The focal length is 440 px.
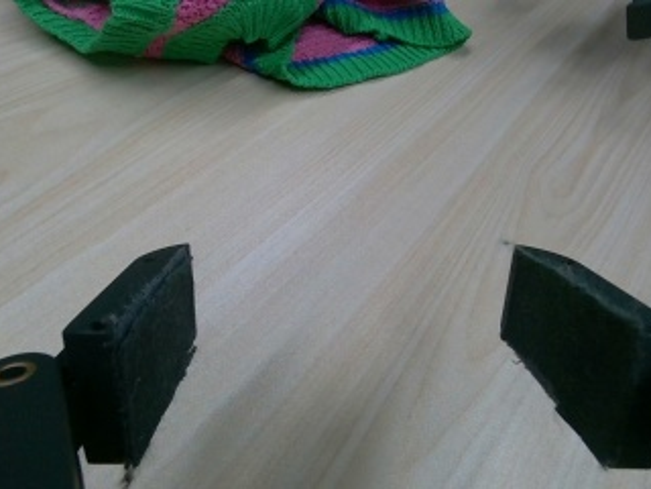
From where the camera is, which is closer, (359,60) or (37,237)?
(37,237)

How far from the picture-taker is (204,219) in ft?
0.53

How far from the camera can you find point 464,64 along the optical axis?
9.84 inches

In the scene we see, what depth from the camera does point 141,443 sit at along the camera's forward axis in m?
0.07

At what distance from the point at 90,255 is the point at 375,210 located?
0.344 ft

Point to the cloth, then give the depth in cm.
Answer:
(287, 35), 22.2 cm

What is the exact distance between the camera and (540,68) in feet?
0.85

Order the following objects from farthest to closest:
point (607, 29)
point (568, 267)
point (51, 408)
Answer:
point (607, 29) → point (568, 267) → point (51, 408)

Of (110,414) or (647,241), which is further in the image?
(647,241)

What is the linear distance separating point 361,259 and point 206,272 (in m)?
0.06

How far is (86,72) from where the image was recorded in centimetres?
19.8

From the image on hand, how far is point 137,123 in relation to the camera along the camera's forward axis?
184mm

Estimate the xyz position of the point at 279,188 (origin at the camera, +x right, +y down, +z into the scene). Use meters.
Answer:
(-0.018, -0.022, 0.176)

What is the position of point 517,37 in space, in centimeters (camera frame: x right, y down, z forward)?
(11.9, -12.8, 27.6)

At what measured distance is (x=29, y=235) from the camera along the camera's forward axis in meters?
0.15

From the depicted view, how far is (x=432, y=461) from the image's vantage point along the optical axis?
12.6 cm

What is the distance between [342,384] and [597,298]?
8.1 centimetres

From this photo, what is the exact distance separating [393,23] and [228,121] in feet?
0.38
